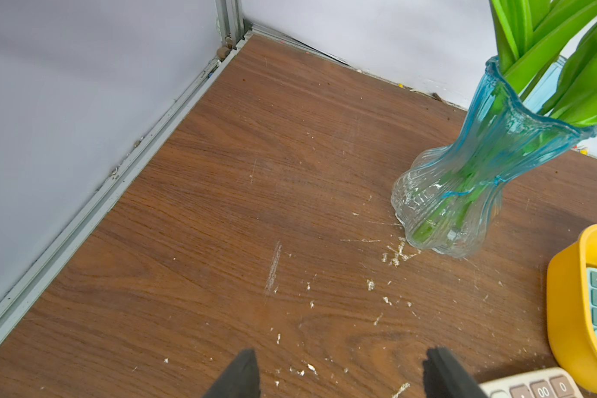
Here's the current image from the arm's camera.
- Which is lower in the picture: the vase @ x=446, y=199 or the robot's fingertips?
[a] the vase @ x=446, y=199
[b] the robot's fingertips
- b
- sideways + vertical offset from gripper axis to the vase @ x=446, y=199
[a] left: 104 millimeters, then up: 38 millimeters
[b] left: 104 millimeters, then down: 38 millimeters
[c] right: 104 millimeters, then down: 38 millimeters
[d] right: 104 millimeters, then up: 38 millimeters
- c
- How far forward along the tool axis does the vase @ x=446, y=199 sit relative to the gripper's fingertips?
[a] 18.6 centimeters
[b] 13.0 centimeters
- a
